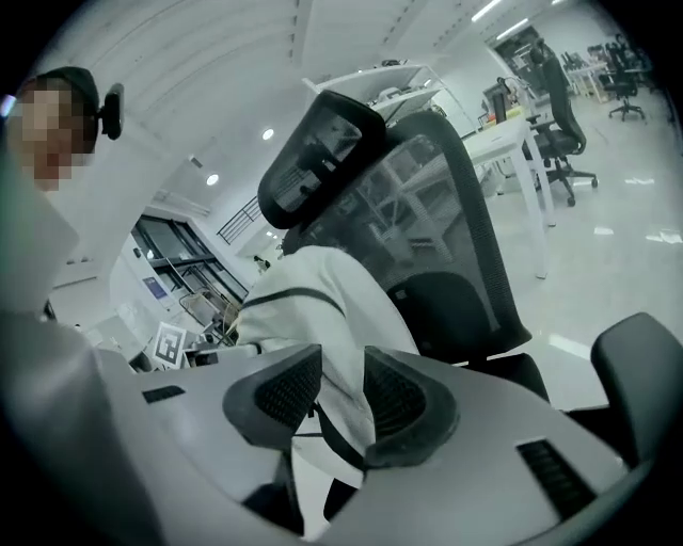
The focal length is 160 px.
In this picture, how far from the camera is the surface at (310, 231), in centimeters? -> approximately 41.2 cm
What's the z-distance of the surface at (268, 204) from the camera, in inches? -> approximately 14.9 in
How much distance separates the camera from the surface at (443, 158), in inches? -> approximately 8.8 in
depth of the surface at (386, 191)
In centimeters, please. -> approximately 29.1 cm
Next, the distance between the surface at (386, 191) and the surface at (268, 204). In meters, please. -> approximately 0.290 m
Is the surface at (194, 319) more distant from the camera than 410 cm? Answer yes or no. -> no
